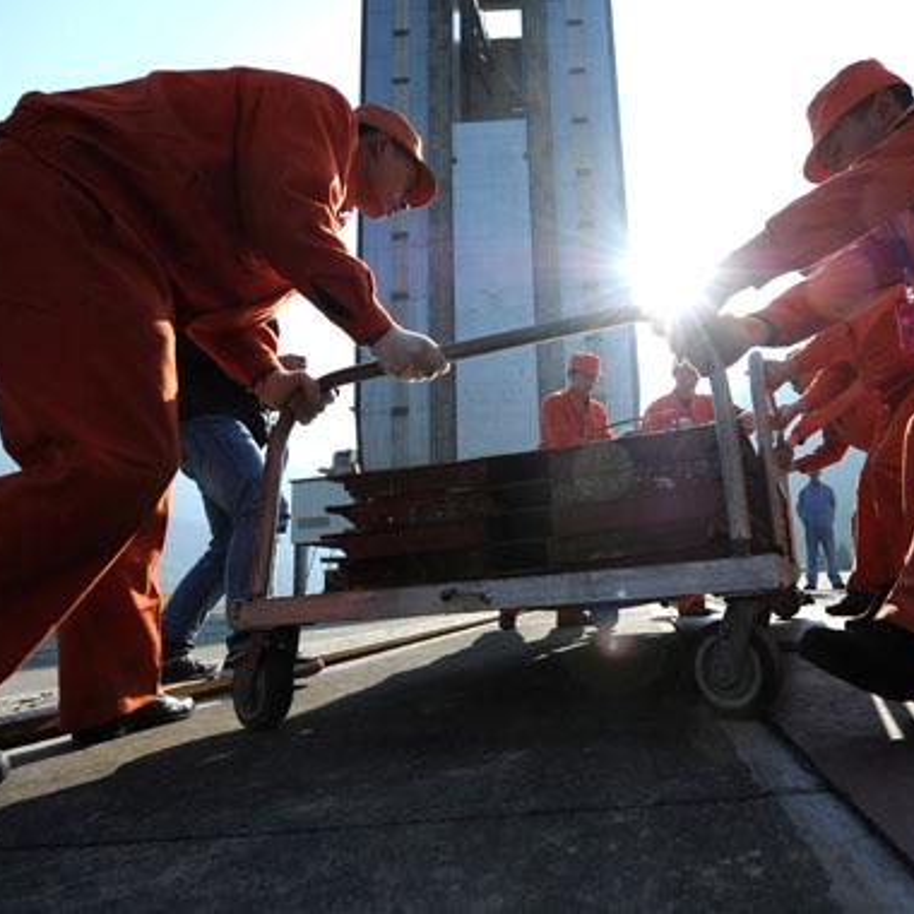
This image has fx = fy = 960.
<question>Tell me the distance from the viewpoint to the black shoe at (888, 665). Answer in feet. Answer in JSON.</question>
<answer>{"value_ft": 4}</answer>
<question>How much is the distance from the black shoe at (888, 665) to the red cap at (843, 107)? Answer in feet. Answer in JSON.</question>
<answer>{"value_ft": 4}</answer>
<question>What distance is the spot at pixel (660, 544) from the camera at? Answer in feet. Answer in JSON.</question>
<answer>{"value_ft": 5}</answer>
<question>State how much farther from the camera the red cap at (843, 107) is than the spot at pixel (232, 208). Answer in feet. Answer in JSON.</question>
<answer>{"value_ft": 1}</answer>
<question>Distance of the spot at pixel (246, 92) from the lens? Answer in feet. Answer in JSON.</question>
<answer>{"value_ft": 5}</answer>
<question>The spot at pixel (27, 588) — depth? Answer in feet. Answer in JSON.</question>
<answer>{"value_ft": 4}</answer>
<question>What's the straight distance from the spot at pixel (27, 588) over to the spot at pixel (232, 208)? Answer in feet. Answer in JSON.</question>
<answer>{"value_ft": 2}</answer>
